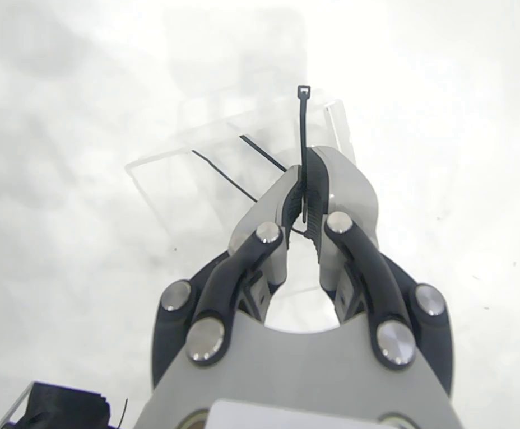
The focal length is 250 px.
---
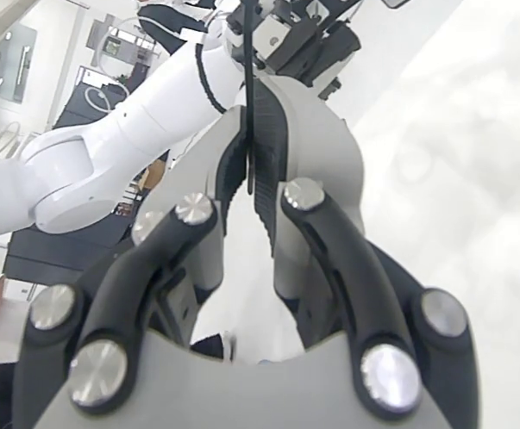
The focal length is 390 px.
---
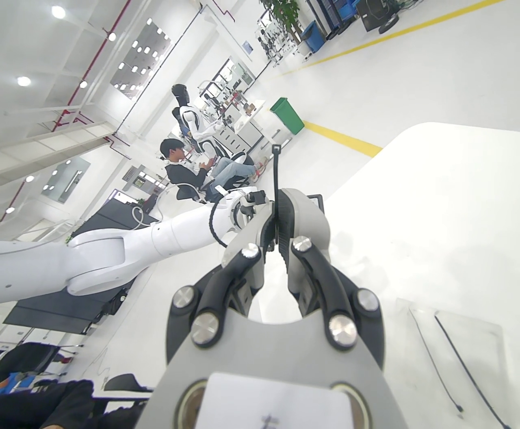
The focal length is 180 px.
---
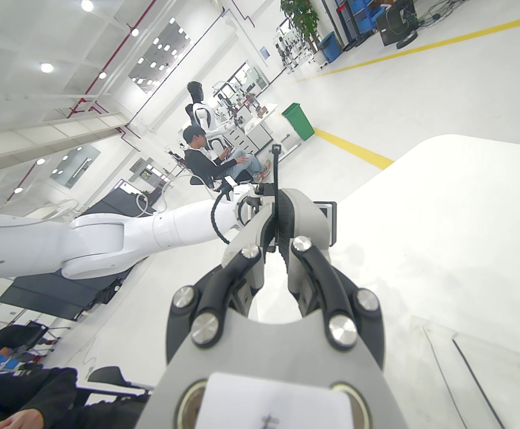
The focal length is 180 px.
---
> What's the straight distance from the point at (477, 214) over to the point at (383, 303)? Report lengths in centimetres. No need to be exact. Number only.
20
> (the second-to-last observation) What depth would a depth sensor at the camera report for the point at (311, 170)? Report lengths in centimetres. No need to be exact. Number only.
184
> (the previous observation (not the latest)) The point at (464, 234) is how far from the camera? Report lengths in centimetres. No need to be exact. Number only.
27
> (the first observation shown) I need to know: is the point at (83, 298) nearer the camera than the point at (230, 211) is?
nope
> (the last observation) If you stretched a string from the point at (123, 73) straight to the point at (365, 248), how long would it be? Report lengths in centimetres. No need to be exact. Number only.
760
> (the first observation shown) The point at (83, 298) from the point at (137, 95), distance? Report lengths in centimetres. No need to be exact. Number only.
16
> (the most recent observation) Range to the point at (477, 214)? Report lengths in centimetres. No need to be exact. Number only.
28
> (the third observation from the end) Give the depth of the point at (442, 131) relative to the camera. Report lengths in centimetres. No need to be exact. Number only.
39
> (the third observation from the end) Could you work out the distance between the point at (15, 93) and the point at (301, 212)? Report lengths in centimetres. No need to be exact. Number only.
676
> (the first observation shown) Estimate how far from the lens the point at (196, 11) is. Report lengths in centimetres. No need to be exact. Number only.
11
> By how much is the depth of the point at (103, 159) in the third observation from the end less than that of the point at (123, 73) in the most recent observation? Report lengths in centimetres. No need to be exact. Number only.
474
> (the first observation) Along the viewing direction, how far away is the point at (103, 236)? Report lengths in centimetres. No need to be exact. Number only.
19
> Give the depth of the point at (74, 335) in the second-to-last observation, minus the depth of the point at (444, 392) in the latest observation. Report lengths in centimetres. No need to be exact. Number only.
361
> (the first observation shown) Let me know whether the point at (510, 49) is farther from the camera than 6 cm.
yep
